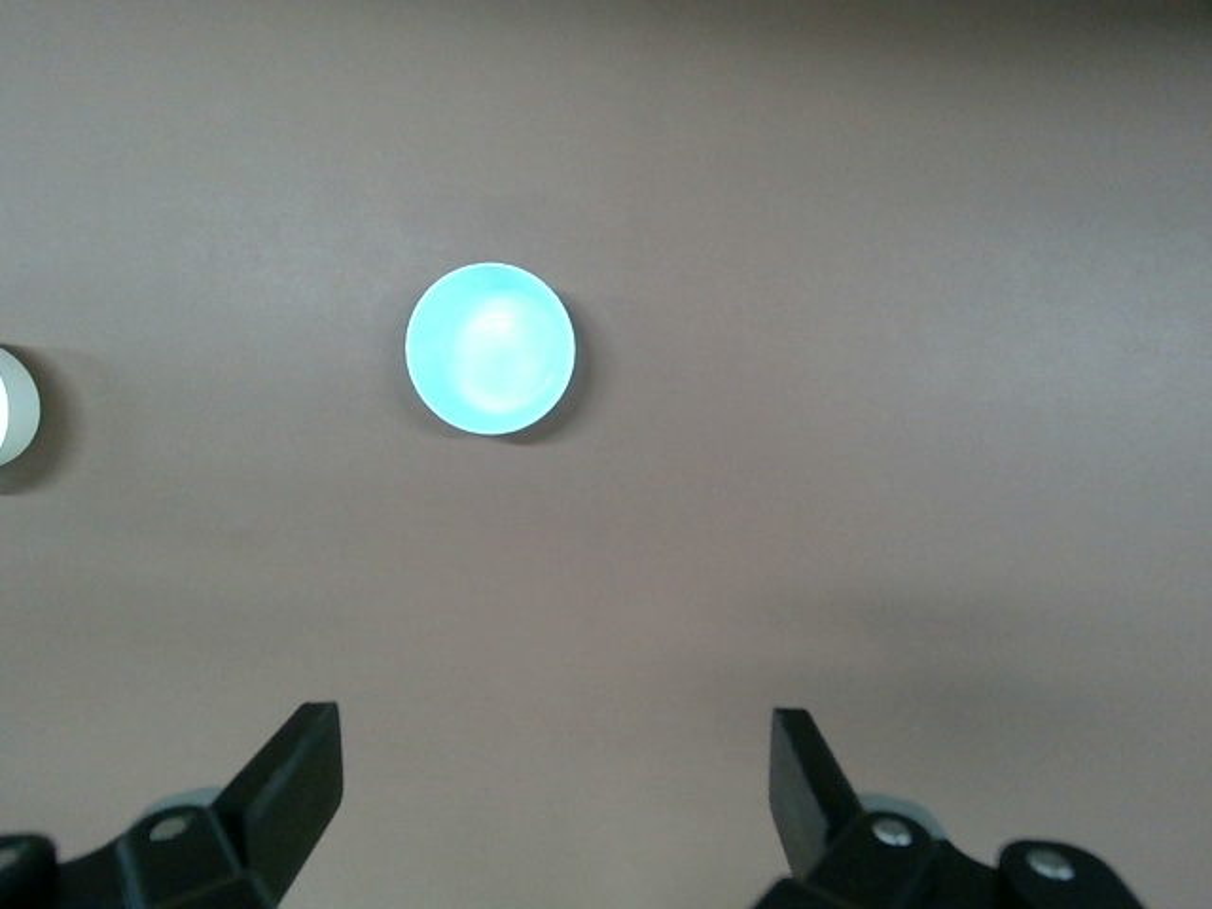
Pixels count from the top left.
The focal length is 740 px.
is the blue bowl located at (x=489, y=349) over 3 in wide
Yes

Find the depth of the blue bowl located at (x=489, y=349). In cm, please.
The camera is 55.9 cm from the blue bowl located at (x=489, y=349).

